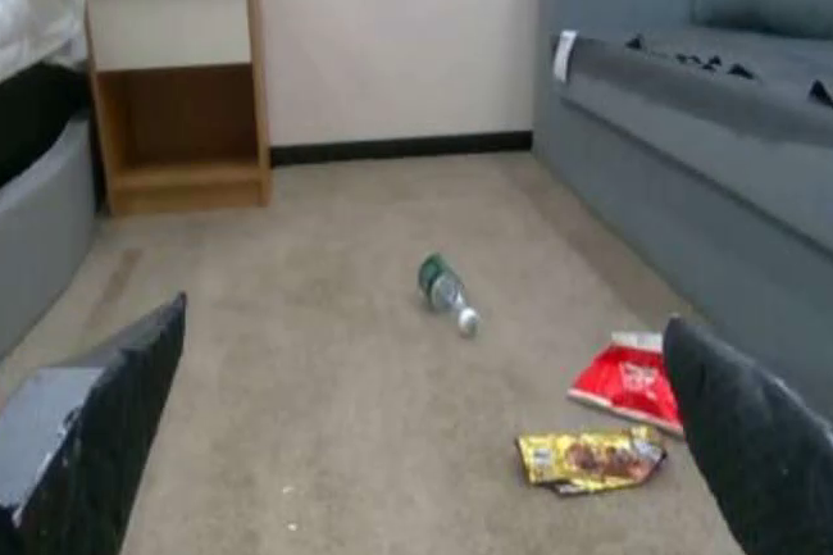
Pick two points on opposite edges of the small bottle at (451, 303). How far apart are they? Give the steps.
Real size ≈ 14.4 cm
Edge pixels: (425, 260), (471, 335)
Apparent size = √((471 − 425)² + (335 − 260)²) = 88 px
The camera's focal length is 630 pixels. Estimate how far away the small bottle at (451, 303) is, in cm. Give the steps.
Depth = focal length × real size ÷ apparent size = 630 × 14.4 ÷ 88 = 103.1 cm
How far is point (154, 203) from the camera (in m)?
1.598
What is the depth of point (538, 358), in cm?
101.0
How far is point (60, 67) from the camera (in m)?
1.462
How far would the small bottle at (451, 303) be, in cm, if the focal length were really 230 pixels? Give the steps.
Depth = focal length × real size ÷ apparent size = 230 × 14.4 ÷ 88 = 37.6 cm
